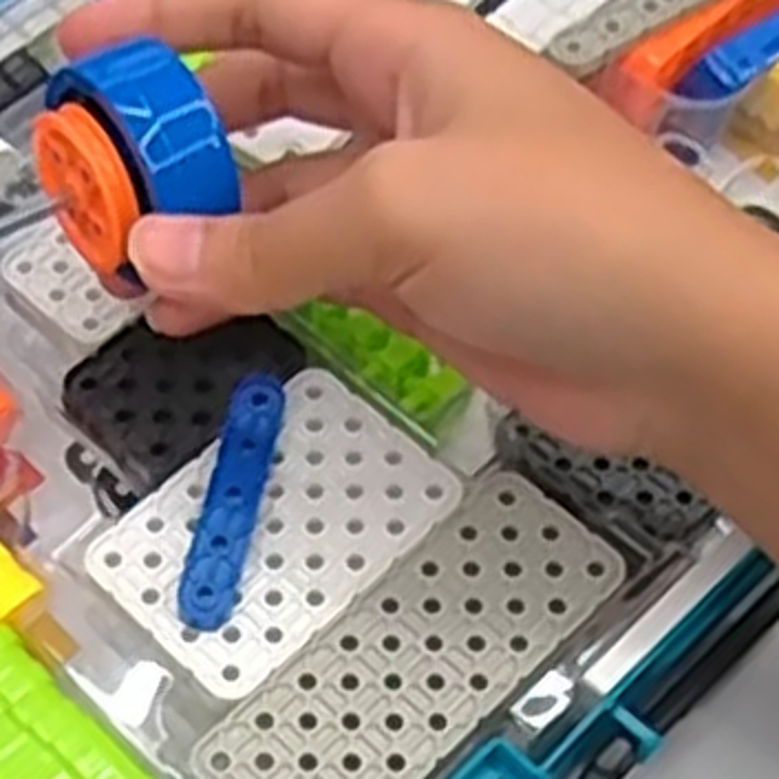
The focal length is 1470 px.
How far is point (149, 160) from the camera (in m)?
0.29
